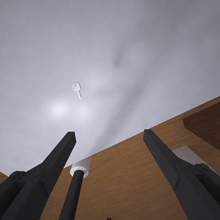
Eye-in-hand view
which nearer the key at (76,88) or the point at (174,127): The key at (76,88)
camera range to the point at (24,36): 9.5 inches
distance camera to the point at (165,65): 11.1 inches
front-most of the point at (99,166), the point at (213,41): The point at (213,41)
